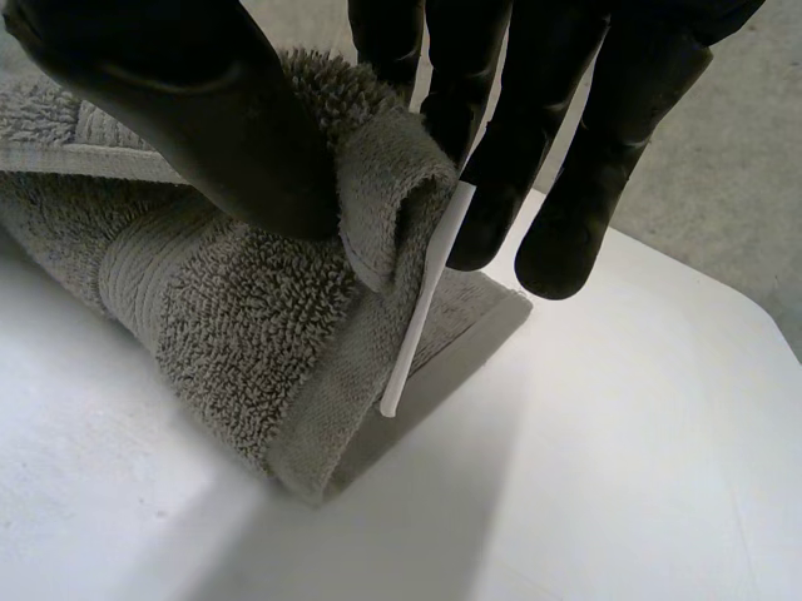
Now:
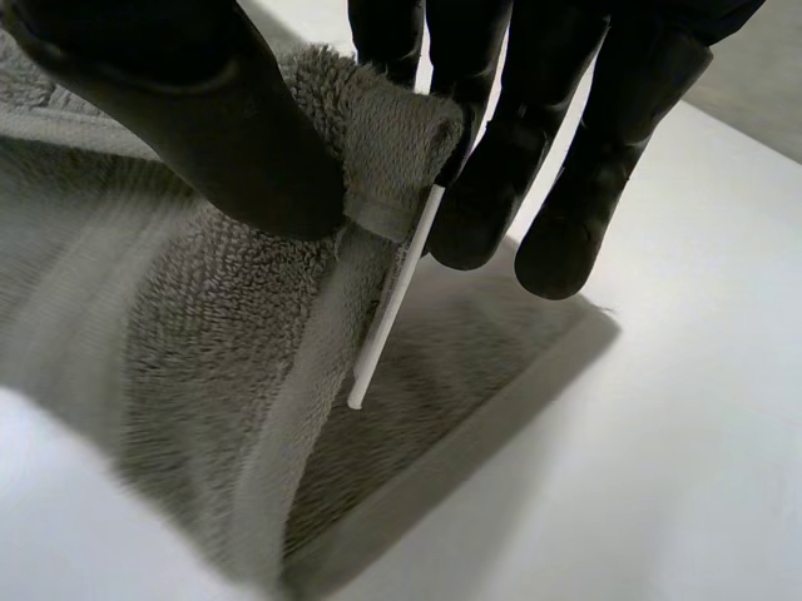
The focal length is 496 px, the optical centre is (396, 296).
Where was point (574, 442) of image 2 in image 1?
[564, 528]
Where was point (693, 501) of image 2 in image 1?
[683, 566]
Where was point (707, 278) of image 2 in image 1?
[612, 342]
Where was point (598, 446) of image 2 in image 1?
[586, 527]
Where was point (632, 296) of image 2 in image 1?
[561, 366]
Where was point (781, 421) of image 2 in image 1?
[713, 466]
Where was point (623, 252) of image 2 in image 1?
[540, 326]
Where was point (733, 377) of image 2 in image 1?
[665, 431]
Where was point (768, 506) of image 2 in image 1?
[738, 554]
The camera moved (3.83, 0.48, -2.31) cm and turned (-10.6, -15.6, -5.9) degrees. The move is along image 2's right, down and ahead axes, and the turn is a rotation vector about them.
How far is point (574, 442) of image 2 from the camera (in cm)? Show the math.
In image 1: (564, 528)
Lens distortion: small
Without the rotation = (564, 528) rotated by (10.6, 15.6, 5.9) degrees = (691, 470)
Shift in x = 691 - 574 = 117 px
Pixels from centre = 691 - 396 = 295 px
Depth = (focal length × move right - pixels from centre × move ahead) / shift = (496 × 3.83 - 295 × (-2.31)) / 117 = (1899.68 - (-681.45)) / 117 = 2581.13 / 117 = 22.1 cm
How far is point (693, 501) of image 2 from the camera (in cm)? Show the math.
In image 1: (683, 566)
Lens distortion: small
Without the rotation = (683, 566) rotated by (10.6, 15.6, 5.9) degrees = (829, 536)
Shift in x = 829 - 693 = 136 px
Pixels from centre = 829 - 396 = 433 px
Depth = (focal length × move right - pixels from centre × move ahead) / shift = (496 × 3.83 - 433 × (-2.31)) / 136 = (1899.68 - (-1000.23)) / 136 = 2899.91 / 136 = 21.3 cm
